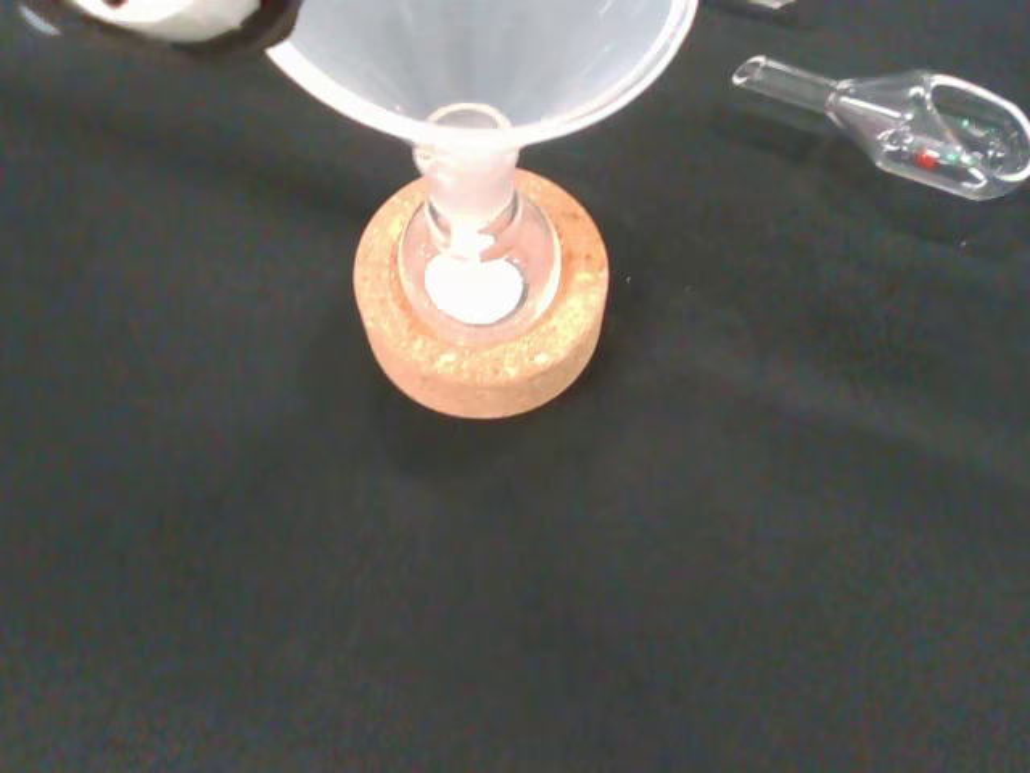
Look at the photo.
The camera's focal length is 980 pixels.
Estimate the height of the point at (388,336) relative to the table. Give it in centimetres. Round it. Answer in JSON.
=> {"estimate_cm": 3}
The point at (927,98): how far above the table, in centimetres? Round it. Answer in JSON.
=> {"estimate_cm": 2}
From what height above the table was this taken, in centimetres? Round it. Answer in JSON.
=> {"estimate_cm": 29}
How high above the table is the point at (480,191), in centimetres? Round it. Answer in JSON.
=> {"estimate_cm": 8}
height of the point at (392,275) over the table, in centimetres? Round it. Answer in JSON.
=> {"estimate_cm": 3}
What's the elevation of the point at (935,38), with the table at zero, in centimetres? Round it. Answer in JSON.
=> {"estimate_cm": 0}
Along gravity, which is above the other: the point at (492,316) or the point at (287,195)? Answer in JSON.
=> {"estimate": "point at (492,316)"}
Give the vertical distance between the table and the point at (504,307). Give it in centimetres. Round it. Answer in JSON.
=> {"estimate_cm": 3}
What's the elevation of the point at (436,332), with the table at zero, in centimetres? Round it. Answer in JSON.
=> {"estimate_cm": 3}
